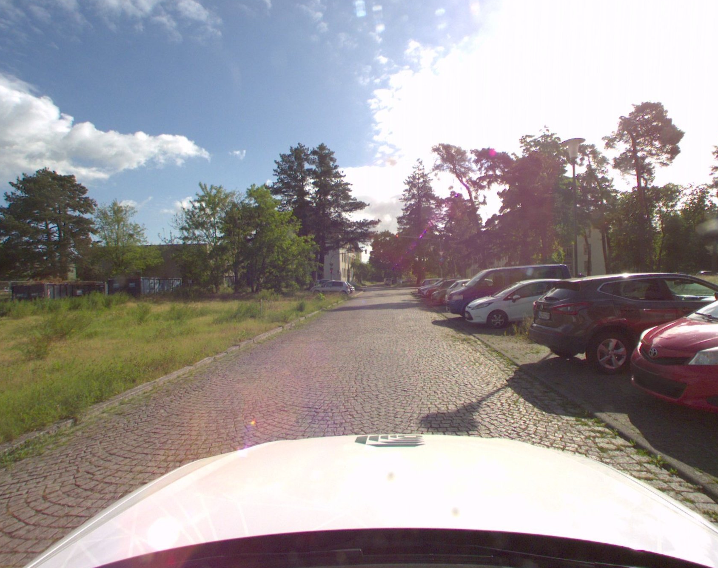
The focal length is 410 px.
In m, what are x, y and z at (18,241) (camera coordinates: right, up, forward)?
(-45.45, 5.64, 58.20)

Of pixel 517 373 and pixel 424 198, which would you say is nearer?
pixel 517 373

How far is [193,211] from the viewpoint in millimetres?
38178

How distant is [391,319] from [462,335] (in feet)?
16.1

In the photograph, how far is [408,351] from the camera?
28.6 feet

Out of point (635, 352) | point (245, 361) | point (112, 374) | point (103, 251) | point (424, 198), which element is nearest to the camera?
point (635, 352)

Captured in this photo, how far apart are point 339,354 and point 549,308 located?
13.6 ft

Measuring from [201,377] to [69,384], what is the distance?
187 centimetres

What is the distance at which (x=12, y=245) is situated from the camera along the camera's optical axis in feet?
188

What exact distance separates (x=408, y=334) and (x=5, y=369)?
8690 mm

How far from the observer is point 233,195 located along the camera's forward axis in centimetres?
3841

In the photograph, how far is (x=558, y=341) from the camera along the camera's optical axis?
21.8ft

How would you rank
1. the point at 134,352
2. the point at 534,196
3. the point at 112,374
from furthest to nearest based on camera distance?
the point at 534,196
the point at 134,352
the point at 112,374

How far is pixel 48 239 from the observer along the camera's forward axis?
62465 mm

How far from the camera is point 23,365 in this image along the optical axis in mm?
8643

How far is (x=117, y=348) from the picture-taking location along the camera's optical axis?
10524 mm

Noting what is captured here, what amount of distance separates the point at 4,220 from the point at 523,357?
68687mm

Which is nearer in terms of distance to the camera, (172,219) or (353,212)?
(172,219)

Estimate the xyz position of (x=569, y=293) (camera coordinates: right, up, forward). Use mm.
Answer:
(3557, -162, 6741)

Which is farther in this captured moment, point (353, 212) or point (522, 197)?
point (353, 212)

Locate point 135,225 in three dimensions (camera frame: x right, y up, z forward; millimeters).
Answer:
(-34250, 8930, 65956)

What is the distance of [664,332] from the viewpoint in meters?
4.68

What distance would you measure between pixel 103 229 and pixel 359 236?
3762cm
